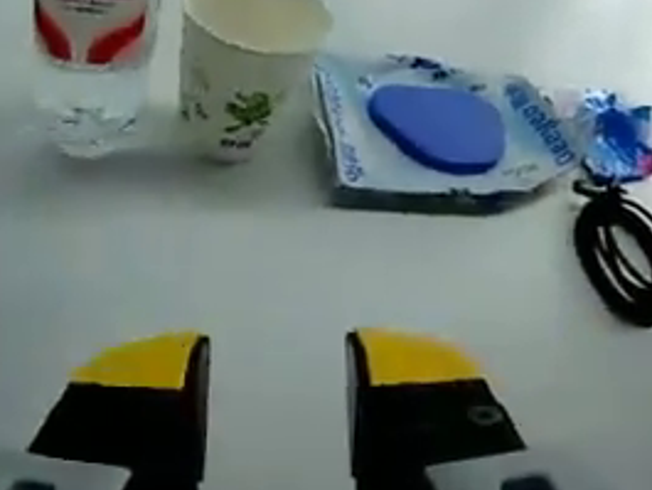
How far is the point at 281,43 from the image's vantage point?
23.7 cm

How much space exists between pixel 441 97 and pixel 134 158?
213 millimetres

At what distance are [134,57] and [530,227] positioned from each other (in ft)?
0.857

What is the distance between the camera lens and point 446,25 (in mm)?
433

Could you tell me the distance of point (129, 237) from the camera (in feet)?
0.725

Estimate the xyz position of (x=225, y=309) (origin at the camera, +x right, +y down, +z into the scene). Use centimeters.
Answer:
(-4.3, 2.9, 22.3)

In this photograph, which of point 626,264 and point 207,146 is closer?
point 207,146

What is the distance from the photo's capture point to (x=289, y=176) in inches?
10.80

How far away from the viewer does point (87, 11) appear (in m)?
0.155

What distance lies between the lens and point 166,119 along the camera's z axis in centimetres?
26.2

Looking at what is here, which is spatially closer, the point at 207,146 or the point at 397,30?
the point at 207,146

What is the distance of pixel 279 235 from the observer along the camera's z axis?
0.829 feet

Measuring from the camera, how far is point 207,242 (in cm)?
23.6

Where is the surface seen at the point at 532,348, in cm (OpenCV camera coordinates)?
(11.5, 6.3, 27.4)

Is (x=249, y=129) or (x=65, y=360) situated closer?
(x=65, y=360)

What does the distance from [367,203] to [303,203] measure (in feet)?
0.126

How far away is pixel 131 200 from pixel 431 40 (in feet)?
0.964

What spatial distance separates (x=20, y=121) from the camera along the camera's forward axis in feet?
0.736

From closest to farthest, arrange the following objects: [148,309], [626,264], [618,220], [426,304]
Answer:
[148,309], [426,304], [626,264], [618,220]

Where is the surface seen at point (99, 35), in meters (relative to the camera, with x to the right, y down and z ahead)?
(-0.083, -0.074, 0.165)

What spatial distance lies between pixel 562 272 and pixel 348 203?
152mm

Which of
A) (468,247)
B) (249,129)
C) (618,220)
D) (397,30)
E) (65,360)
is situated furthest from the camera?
(397,30)

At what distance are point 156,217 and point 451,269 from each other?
0.516 ft
